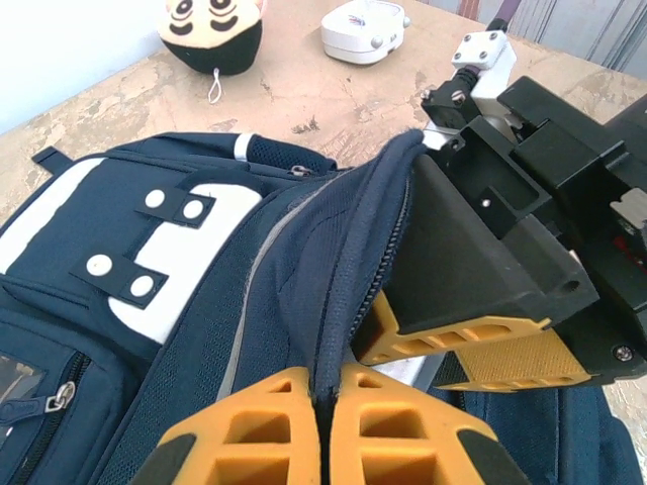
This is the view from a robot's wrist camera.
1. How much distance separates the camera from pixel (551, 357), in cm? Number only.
13.5
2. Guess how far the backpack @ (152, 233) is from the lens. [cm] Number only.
26.0
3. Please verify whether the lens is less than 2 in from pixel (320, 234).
nope
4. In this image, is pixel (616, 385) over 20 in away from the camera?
nope
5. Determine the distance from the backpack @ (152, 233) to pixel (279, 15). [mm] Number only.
467
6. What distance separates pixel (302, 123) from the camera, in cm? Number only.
45.0
